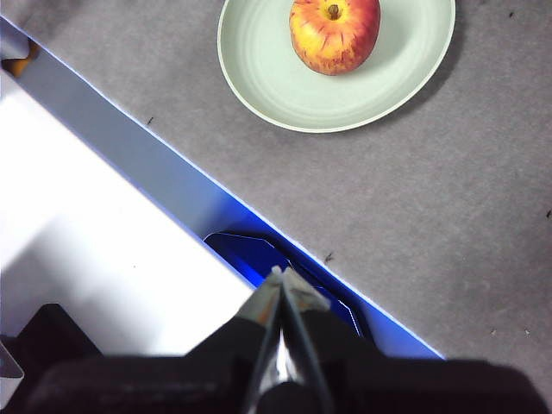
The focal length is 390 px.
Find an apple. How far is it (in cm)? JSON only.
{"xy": [335, 34], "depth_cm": 28.5}
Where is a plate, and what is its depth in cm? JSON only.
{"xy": [285, 82], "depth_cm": 35.4}
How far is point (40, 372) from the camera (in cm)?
35.8
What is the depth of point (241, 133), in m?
0.36
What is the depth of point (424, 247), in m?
0.30
